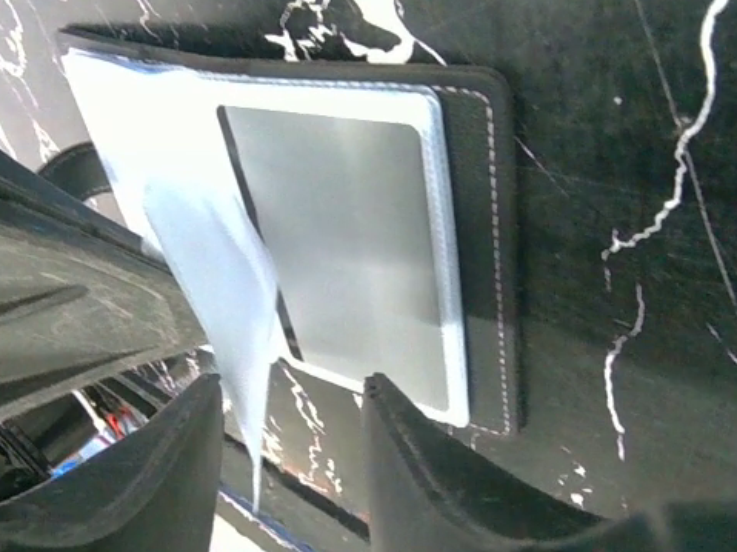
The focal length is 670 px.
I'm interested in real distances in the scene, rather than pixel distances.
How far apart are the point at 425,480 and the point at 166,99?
0.14m

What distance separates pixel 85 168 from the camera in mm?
233

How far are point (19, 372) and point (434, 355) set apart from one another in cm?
10.7

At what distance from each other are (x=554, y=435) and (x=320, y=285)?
0.07 meters

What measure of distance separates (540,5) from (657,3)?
0.02m

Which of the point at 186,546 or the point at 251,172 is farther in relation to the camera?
the point at 251,172

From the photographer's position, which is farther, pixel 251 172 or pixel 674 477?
pixel 251 172

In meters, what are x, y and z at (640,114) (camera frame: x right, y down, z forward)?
(0.043, -0.026, 0.112)

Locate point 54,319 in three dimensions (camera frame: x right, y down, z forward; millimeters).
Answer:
(-76, 10, 153)

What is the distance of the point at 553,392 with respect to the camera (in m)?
0.17

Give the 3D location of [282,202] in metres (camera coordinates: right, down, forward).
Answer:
(-0.023, -0.020, 0.177)

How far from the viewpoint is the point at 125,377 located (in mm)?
451

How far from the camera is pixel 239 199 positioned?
0.19 m

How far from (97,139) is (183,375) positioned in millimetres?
159

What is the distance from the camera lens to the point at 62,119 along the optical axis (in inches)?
9.69

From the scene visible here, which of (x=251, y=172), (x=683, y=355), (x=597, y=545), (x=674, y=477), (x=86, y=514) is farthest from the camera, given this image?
(x=251, y=172)

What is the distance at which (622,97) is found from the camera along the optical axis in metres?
0.11

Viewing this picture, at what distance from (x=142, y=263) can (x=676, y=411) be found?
0.403 feet

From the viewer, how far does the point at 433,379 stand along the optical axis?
7.32 inches

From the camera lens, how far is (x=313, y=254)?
0.18m

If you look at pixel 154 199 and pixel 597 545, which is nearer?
pixel 597 545

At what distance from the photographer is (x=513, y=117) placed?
0.13 metres

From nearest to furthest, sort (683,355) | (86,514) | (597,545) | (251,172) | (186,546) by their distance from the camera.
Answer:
(597,545) → (86,514) → (186,546) → (683,355) → (251,172)
